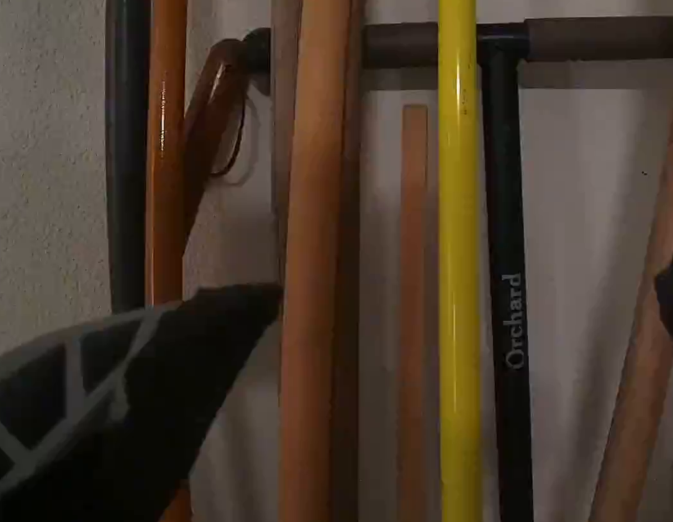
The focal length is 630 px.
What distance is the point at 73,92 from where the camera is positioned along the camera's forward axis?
0.506m

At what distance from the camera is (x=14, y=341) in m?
0.558

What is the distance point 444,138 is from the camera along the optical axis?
0.355 metres

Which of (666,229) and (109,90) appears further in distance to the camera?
(109,90)

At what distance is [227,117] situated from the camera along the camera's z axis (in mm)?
488

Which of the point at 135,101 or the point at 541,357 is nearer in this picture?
the point at 135,101

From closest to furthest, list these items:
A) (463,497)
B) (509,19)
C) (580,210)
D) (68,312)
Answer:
1. (463,497)
2. (509,19)
3. (580,210)
4. (68,312)

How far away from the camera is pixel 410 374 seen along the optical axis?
19.01 inches

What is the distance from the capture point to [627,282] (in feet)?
1.739

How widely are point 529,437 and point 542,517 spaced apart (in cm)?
12.4

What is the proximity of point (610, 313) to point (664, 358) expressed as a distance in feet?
0.484

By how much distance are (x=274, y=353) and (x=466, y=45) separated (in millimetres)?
316

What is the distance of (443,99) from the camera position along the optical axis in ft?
1.161

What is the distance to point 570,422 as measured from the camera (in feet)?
1.844

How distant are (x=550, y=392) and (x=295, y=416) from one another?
26.2cm

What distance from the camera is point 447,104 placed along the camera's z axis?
1.156ft

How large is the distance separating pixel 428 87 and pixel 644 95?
0.627ft

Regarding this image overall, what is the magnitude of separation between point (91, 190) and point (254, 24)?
187mm

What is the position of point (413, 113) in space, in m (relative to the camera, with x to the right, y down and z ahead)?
(0.057, -0.116, 0.494)

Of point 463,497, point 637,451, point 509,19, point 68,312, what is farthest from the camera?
point 68,312

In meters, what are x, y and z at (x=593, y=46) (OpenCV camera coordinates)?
(0.188, -0.156, 0.425)

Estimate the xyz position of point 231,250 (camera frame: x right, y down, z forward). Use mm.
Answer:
(-88, -7, 536)

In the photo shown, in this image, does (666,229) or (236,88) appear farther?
(236,88)
